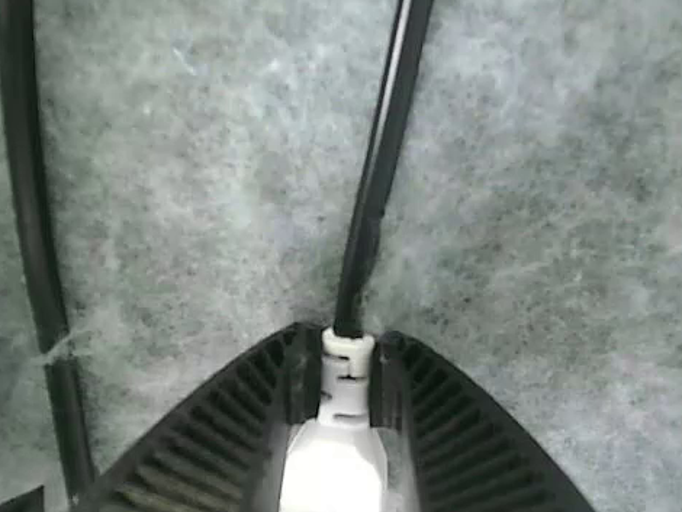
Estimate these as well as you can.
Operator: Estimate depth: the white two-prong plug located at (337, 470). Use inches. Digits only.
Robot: 4.9
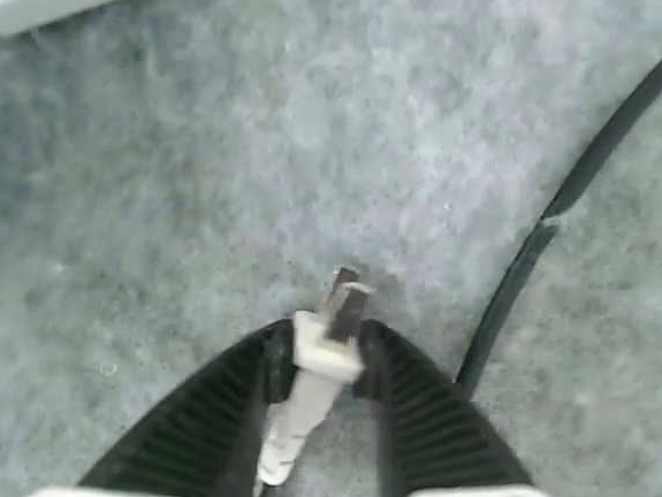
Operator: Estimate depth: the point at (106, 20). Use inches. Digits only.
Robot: 4.4
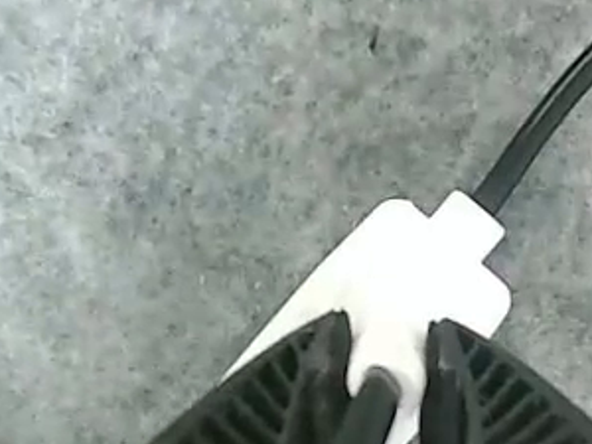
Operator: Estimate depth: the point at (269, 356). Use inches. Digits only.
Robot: 4.6
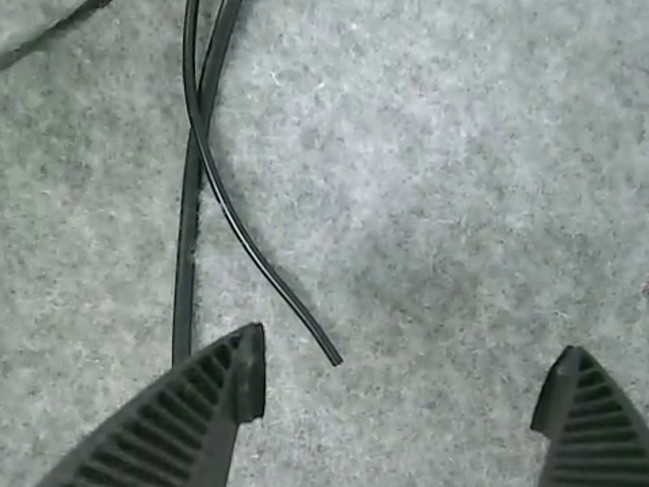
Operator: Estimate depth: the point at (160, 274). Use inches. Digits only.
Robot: 7.1
